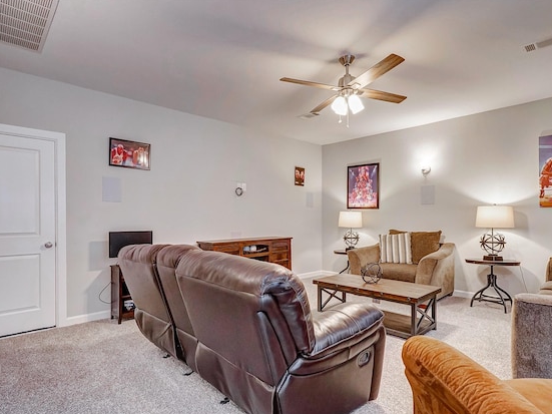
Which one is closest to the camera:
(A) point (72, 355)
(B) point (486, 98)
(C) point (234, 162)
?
(A) point (72, 355)

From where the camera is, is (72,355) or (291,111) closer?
(72,355)

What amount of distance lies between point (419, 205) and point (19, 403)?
518 cm

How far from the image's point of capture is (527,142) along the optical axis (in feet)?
13.4

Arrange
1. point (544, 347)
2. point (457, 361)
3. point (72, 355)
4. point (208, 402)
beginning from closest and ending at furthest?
point (457, 361), point (544, 347), point (208, 402), point (72, 355)

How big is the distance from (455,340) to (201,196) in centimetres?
352

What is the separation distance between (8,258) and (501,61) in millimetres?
5148

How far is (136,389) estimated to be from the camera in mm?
2166

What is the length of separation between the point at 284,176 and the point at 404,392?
4148 mm

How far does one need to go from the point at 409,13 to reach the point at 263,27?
1.06 meters

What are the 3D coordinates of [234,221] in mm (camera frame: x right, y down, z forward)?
(-649, 223, 5020)

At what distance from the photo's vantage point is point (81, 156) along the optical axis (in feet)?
11.8

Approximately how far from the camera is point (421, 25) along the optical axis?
2404 millimetres

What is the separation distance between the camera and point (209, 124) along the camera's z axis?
4.74m

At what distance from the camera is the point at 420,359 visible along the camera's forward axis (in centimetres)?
109

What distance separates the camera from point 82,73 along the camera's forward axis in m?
3.25

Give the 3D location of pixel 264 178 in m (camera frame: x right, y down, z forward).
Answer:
(-0.19, -0.48, 5.48)

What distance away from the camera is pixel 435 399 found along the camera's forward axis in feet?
3.40

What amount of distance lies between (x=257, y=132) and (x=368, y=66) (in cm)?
262

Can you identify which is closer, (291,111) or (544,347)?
(544,347)

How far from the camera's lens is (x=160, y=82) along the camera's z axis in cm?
347

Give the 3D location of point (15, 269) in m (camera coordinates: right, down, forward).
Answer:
(-2.64, 0.63, 3.23)
